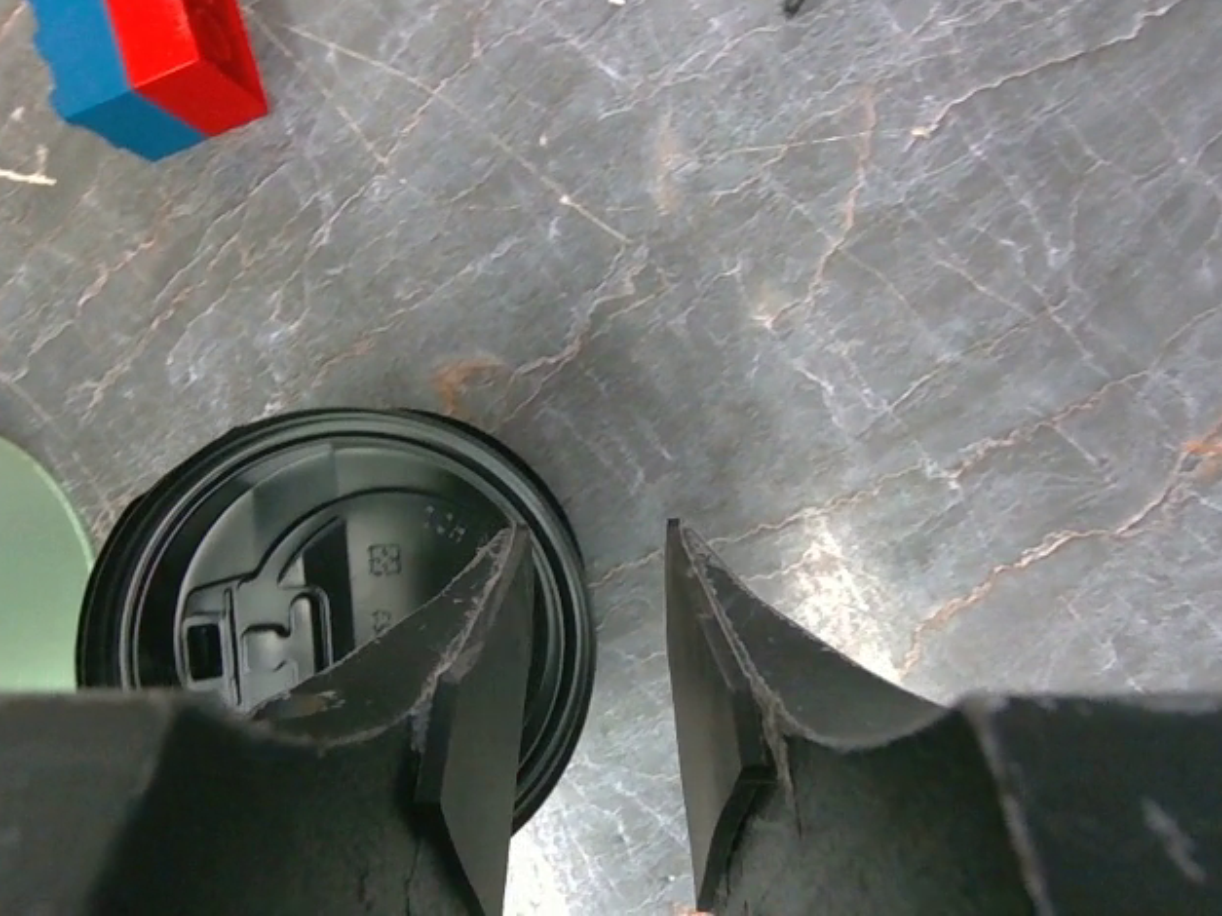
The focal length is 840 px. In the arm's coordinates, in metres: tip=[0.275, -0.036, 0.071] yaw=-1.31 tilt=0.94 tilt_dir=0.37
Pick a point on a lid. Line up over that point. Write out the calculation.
Lid: at (303, 534)
Where the gripper would land: (638, 527)
Gap right in the picture ≈ -0.059 m
Gap up in the picture ≈ 0.001 m
Picture right, in the arm's axes = (cos(yaw), sin(yaw)) = (cos(-1.31), sin(-1.31)) = (0.258, -0.966)
Picture up, in the arm's axes = (-sin(yaw), cos(yaw)) = (0.966, 0.258)
Move = gap right × picture right + gap up × picture up = -0.059 × (0.258, -0.966) + 0.001 × (0.966, 0.258) = (-0.014, 0.057) m
Goal = tip + move = (0.275, -0.036) + (-0.014, 0.057) = (0.261, 0.021) m
Distance to move = √((-0.014)² + 0.057²) = 0.059 m
Lined up to begin with (within 0.02 m)? 0.059 ≥ 0.02, so no
